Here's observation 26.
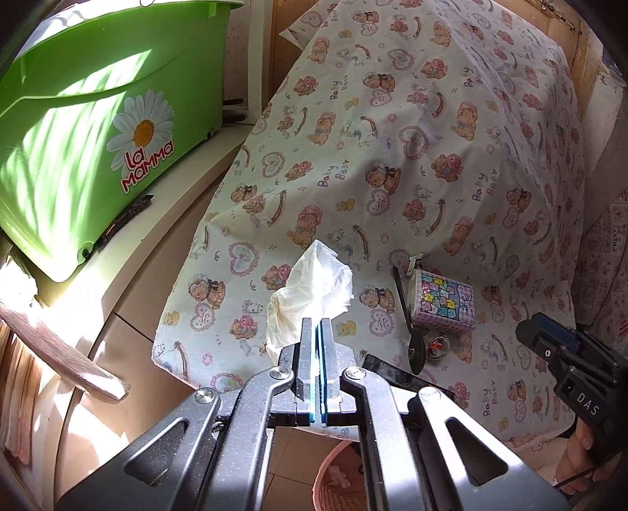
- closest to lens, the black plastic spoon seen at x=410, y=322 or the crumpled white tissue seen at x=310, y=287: the crumpled white tissue
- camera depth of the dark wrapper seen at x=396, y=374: 184 millimeters
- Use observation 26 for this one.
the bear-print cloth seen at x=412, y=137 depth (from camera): 197 millimeters
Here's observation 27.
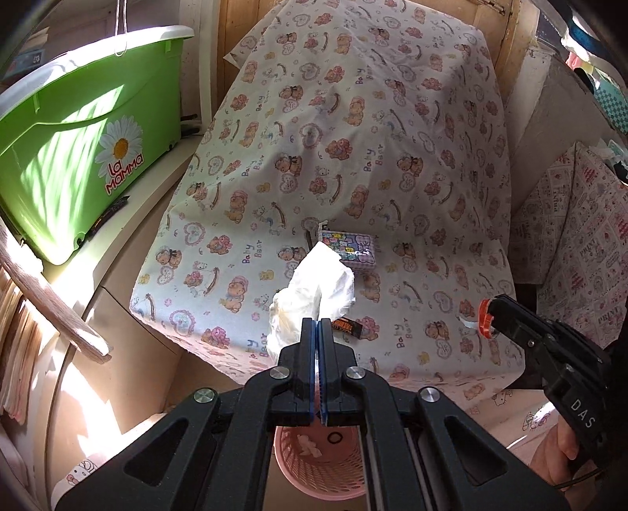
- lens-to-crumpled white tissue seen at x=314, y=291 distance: 135 millimeters
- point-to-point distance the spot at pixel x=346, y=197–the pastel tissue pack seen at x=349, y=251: 78 millimeters
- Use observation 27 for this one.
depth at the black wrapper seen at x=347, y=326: 257 millimeters
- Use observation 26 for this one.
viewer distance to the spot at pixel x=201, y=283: 217 millimeters
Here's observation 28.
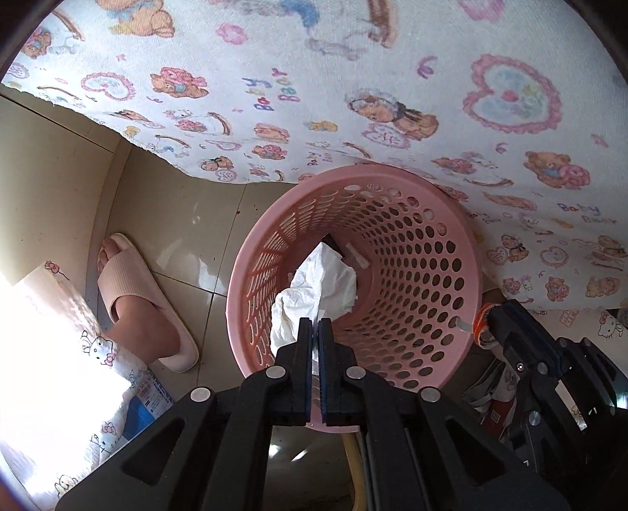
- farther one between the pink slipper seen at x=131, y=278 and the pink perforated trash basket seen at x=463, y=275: the pink slipper
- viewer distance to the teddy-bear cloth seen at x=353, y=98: 77 millimeters
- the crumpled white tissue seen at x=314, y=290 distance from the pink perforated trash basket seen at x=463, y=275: 180 millimeters
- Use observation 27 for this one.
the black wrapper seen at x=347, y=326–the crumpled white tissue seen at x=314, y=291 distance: 138 millimeters
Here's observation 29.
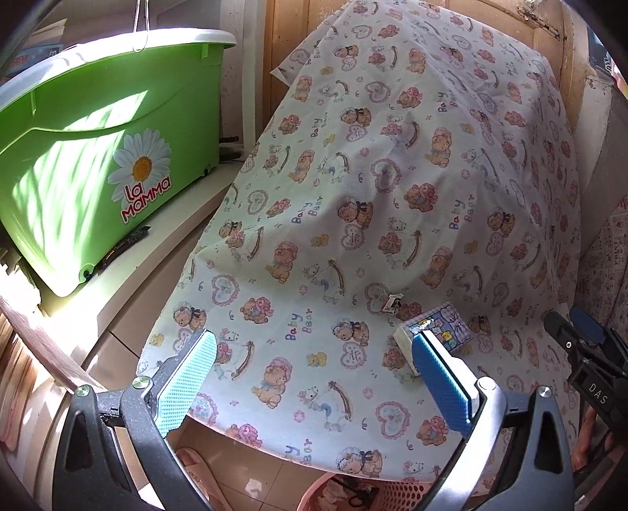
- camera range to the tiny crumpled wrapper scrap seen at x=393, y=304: 247 millimeters
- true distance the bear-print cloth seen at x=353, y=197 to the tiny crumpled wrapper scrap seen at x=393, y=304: 120 millimeters
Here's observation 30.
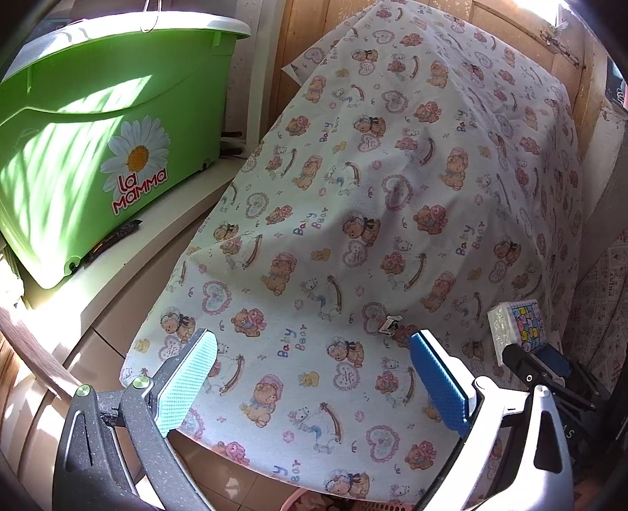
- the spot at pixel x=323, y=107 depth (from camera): 267 millimeters
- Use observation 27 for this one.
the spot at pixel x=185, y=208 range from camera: 306 millimeters
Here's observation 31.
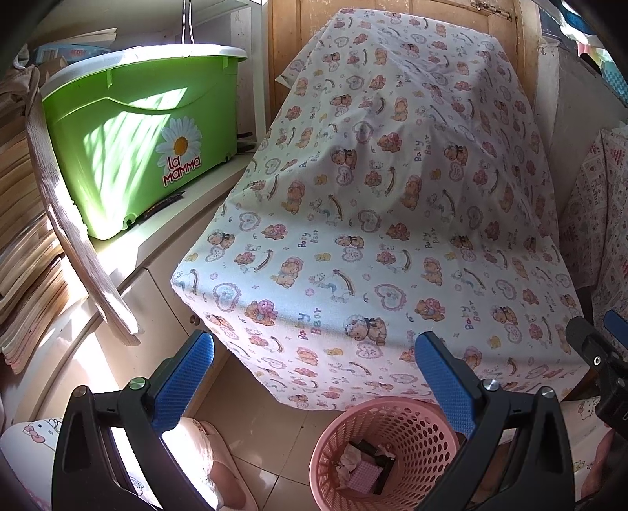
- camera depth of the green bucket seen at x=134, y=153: 258 millimeters
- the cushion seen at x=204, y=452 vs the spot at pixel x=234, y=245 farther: the cushion seen at x=204, y=452
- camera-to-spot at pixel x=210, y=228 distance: 312 millimeters
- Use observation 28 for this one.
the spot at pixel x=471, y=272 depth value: 206 millimeters
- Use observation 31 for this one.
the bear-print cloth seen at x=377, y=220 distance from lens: 326 millimeters
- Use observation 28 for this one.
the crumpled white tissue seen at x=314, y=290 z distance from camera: 133 millimeters
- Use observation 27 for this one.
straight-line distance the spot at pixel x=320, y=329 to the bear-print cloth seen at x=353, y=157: 255 millimeters
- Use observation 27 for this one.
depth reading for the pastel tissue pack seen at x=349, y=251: 295 millimeters
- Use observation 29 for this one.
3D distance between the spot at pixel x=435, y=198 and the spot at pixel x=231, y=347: 249 millimeters
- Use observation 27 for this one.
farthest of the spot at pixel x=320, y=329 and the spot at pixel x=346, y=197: the spot at pixel x=346, y=197
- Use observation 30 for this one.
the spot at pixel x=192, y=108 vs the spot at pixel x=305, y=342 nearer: the spot at pixel x=305, y=342
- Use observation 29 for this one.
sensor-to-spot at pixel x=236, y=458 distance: 418 millimeters
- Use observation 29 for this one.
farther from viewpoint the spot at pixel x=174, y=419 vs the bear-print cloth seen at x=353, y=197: the bear-print cloth seen at x=353, y=197
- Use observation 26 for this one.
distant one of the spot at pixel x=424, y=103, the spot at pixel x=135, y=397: the spot at pixel x=135, y=397
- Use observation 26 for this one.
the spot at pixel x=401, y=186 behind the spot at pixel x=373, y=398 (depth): 157 millimeters
